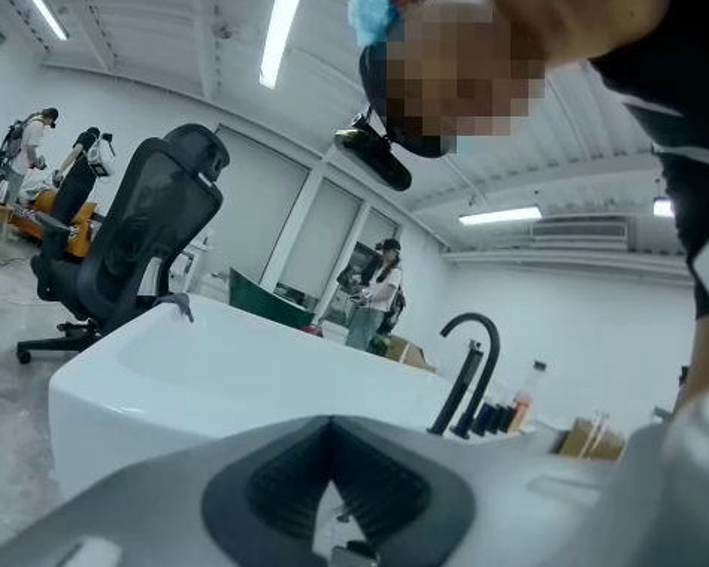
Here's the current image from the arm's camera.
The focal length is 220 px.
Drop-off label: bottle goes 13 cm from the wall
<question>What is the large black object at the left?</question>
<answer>An office chair</answer>
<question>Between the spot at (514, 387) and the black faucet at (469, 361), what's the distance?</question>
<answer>340.3cm</answer>
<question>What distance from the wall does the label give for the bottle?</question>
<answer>The label gives 13 cm.</answer>
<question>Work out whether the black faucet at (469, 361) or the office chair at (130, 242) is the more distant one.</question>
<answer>the office chair</answer>
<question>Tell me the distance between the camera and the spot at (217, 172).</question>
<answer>73.4cm</answer>
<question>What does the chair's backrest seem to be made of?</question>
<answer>It seems to be made of black mesh.</answer>
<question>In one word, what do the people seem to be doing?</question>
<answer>Training</answer>
